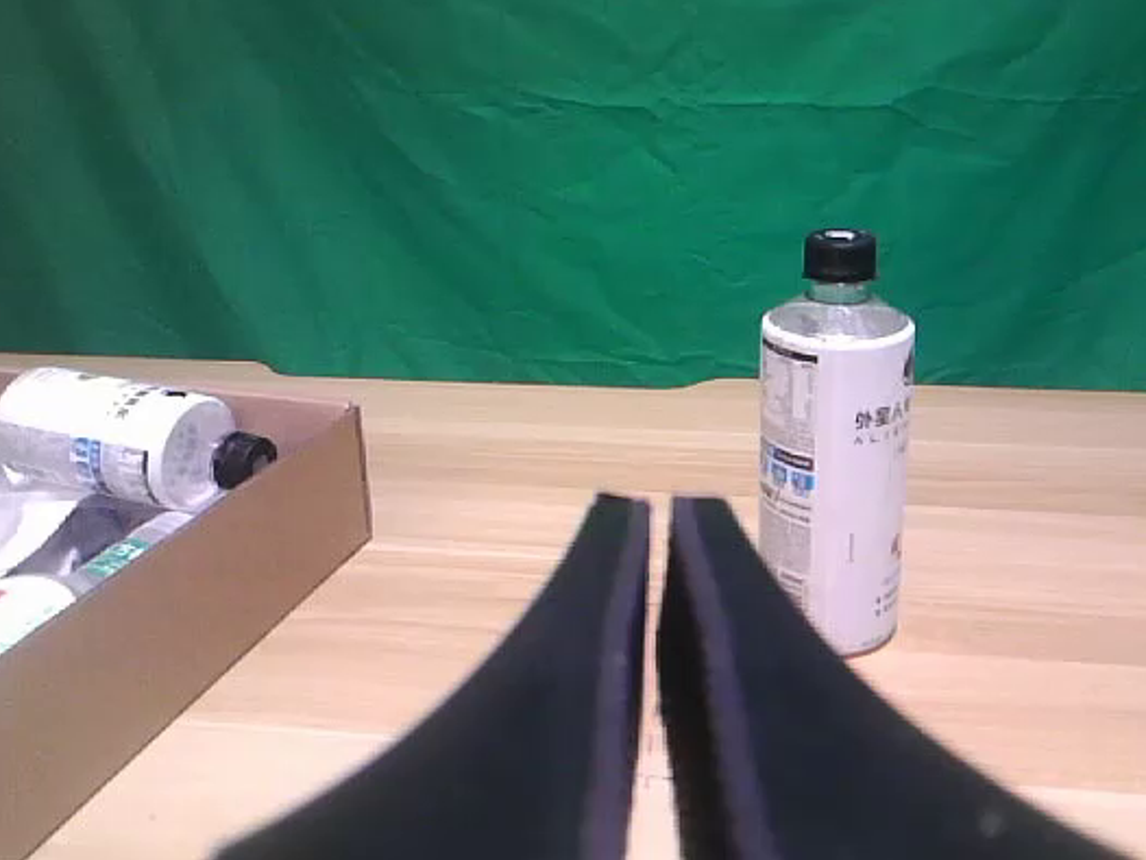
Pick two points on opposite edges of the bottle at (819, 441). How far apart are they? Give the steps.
Real size: about 6.3 cm
Edge pixels: (758, 441), (906, 443)
Size in pixels = sqrt((906 - 758)^2 + (443 - 441)^2) = 148 px
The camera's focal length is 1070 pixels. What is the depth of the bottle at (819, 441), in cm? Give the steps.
Distance = focal length * real size / size in pixels = 1070 * 6.3 / 148 = 45.5 cm
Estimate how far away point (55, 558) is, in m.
0.542
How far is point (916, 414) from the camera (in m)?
0.745
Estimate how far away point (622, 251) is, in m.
1.106
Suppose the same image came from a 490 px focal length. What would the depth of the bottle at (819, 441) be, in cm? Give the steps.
Distance = focal length * real size / size in pixels = 490 * 6.3 / 148 = 20.9 cm
